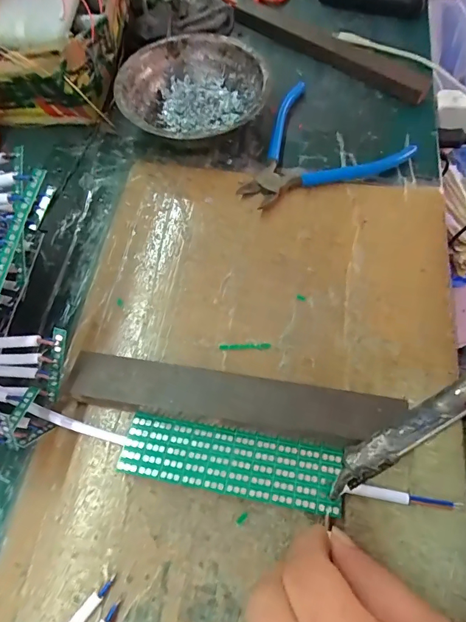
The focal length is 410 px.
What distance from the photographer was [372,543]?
0.744 feet

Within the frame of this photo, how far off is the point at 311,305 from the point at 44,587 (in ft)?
0.76

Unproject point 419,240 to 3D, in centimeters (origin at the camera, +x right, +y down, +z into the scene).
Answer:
(14.3, -5.4, 31.3)

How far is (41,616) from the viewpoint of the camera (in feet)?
0.71

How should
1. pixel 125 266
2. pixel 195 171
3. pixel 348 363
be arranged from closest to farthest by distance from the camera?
pixel 348 363 → pixel 125 266 → pixel 195 171

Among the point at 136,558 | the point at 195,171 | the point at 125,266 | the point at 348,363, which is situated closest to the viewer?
the point at 136,558

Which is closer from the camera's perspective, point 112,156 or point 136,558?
point 136,558

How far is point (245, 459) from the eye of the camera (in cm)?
24.0

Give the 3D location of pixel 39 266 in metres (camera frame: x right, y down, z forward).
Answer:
(-0.150, -0.035, 0.315)

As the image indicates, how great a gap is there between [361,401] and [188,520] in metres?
0.12

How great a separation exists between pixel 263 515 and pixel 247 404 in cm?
6.3

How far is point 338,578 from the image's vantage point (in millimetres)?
169

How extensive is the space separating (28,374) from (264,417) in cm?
14.5

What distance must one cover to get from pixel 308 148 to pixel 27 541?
1.153 feet

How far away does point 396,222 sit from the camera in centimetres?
32.1

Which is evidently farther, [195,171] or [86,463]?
[195,171]

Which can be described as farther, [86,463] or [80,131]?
[80,131]

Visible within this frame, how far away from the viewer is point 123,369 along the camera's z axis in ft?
0.84

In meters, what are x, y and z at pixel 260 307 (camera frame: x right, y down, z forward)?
(0.019, -0.002, 0.292)

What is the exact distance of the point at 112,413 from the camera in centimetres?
26.1

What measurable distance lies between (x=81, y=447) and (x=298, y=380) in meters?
0.14

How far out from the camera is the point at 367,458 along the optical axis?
0.655ft

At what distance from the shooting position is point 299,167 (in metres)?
0.34
